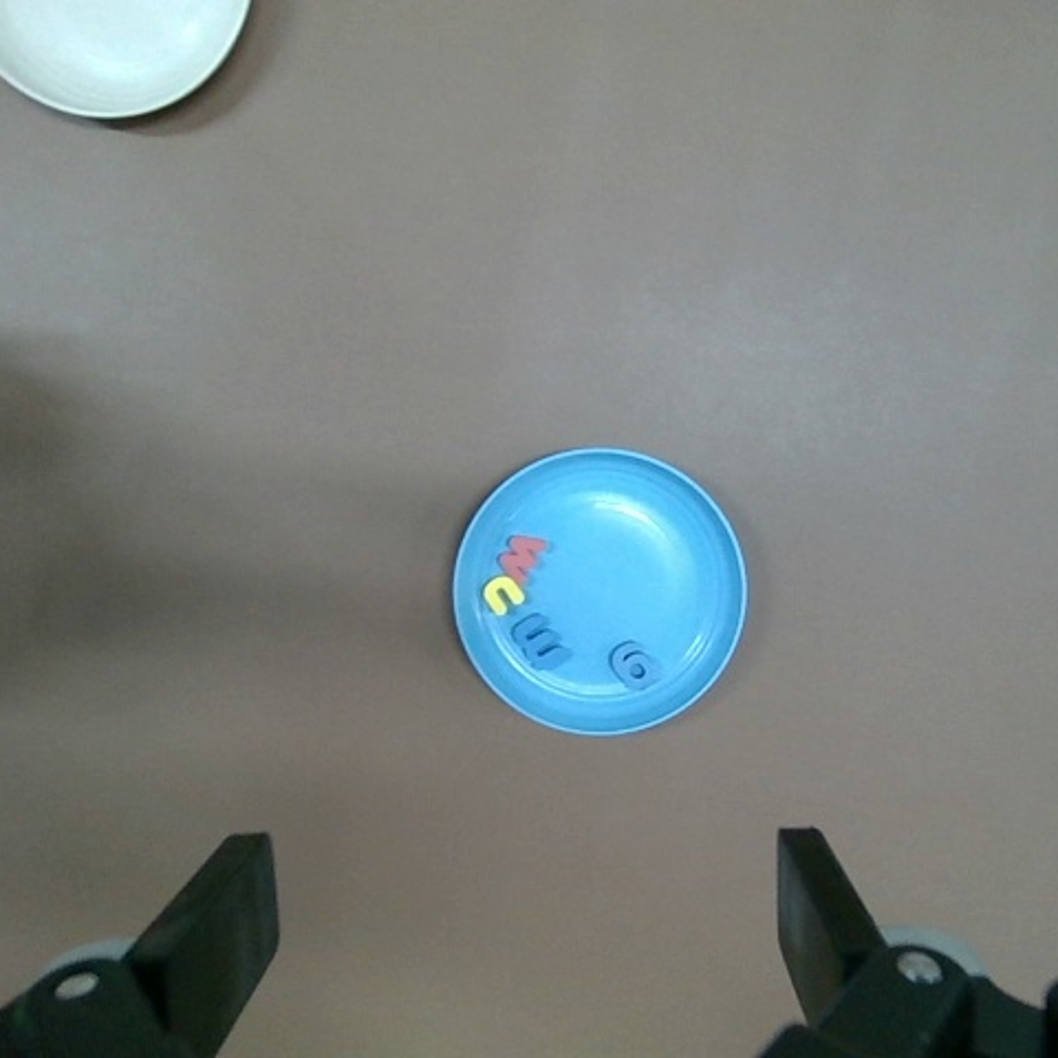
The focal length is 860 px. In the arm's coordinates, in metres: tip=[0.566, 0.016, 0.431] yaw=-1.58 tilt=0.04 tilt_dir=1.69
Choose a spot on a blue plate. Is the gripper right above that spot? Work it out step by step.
Blue plate: pixel (602, 571)
Where the gripper would land: (587, 543)
Gap right in the image ≈ 0.010 m
Gap up in the image ≈ -0.019 m
Image right, in the arm's axes = (cos(yaw), sin(yaw)) = (cos(-1.58), sin(-1.58)) = (-0.009, -1.000)
Image up, in the arm's axes = (-sin(yaw), cos(yaw)) = (1.000, -0.009)
Move = gap right · image right + gap up · image up = 0.010 · (-0.009, -1.000) + (-0.019) · (1.000, -0.009) = (-0.019, -0.010) m
New position = tip + move = (0.566, 0.016) + (-0.019, -0.010) = (0.547, 0.006) m
Length of the move = √((-0.019)² + (-0.010)²) = 0.021 m
Lined up (within 0.02 m)? 0.021 ≥ 0.02, so no
